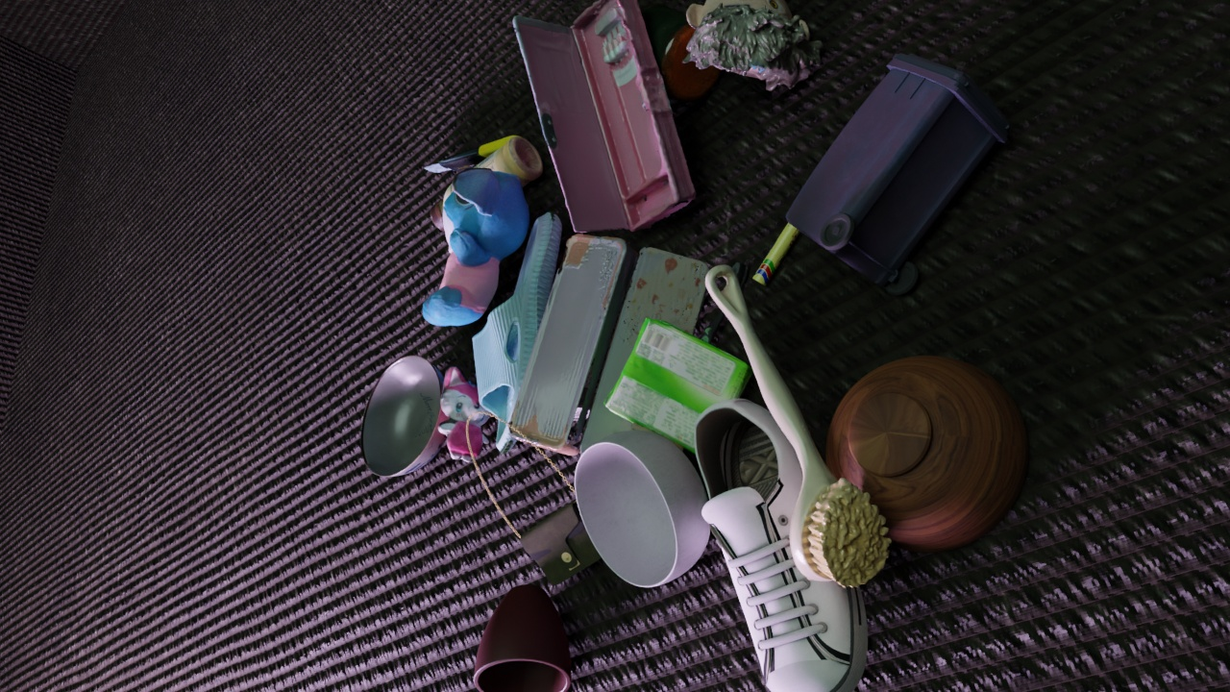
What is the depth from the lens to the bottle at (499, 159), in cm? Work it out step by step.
Edge pixels: (429, 214), (539, 155)
True span across the view ≈ 15.6 cm
Apparent span = √((539 - 429)² + (214 - 155)²) = 125 px
Focal length ≈ 880 px
Depth = focal length × true span / apparent span = 880 × 15.6 / 125 = 109.8 cm
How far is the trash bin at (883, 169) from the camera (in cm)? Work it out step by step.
Edge pixels: (964, 75), (836, 256)
True span across the view ≈ 17.5 cm
Apparent span = √((964 - 836)² + (256 - 75)²) = 222 px
Depth = focal length × true span / apparent span = 880 × 17.5 / 222 = 69.4 cm
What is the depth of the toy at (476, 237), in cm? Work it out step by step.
Edge pixels: (489, 169), (459, 326)
True span across the view ≈ 17.9 cm
Apparent span = √((489 - 459)² + (326 - 169)²) = 160 px
Depth = focal length × true span / apparent span = 880 × 17.9 / 160 = 98.4 cm
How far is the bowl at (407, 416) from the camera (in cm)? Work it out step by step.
Edge pixels: (402, 357), (402, 475)
True span across the view ≈ 14.0 cm
Apparent span = 475 - 357 = 118 px
Depth = focal length × true span / apparent span = 880 × 14.0 / 118 = 104.4 cm
